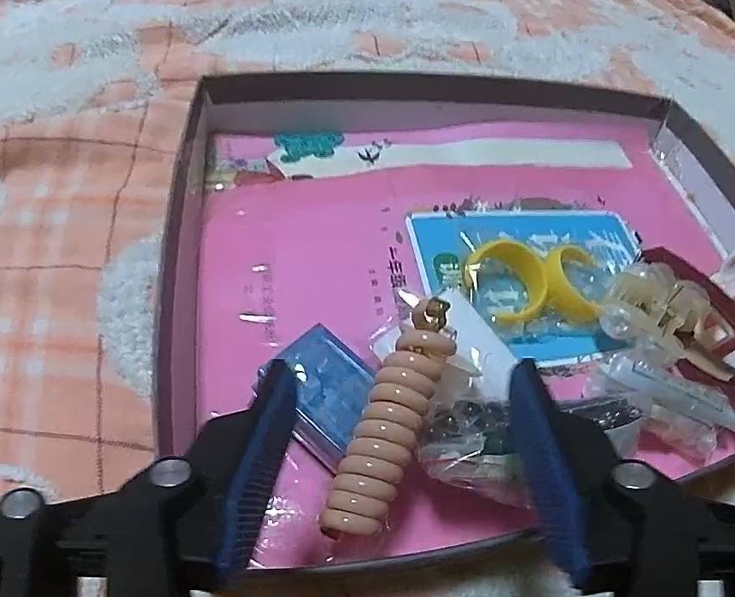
The additional distance from the camera to the surface at (209, 68), beyond the surface at (523, 572), is 5.9 inches.
The additional distance from the camera to the surface at (675, 51), beyond the surface at (675, 372), is 10.8 inches.
Of the surface at (480, 199) and the surface at (147, 435), the one farther from the camera is the surface at (480, 199).
The scene depth at the surface at (88, 107) is 10.6 inches.
